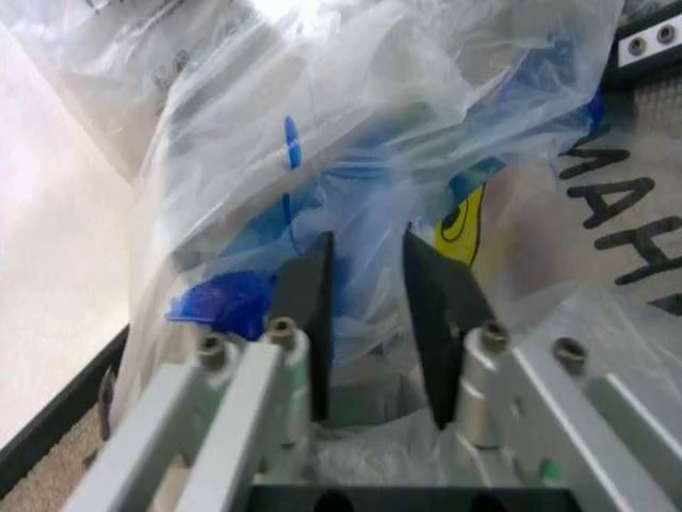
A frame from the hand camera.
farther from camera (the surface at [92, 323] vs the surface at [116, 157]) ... The surface at [92, 323].
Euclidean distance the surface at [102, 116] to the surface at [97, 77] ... 2.3cm.
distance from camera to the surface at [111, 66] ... 27.9cm.
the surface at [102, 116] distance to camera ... 28.6cm.
